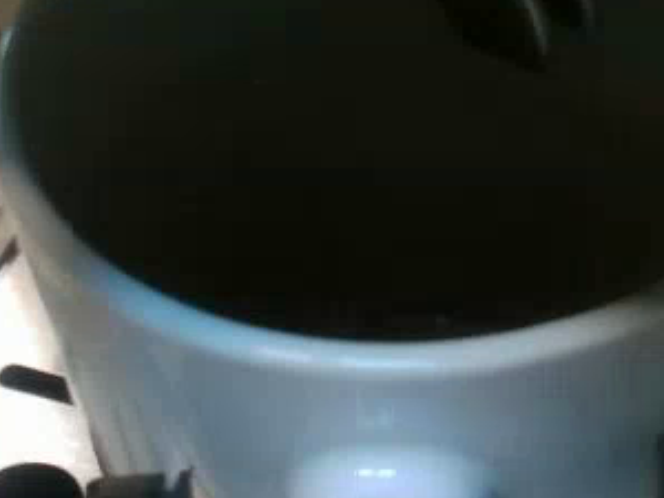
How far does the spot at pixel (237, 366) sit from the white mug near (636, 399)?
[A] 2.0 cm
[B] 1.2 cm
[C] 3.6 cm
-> C
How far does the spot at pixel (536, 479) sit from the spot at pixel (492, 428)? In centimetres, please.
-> 1.0 cm
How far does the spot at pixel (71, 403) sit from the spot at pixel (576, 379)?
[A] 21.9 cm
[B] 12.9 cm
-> B
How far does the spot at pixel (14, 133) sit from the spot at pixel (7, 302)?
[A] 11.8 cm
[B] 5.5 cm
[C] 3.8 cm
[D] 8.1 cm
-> A
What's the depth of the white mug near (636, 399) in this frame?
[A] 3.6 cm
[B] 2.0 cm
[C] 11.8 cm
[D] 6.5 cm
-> C
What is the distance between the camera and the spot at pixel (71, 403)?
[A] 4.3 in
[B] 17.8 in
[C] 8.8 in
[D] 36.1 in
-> C
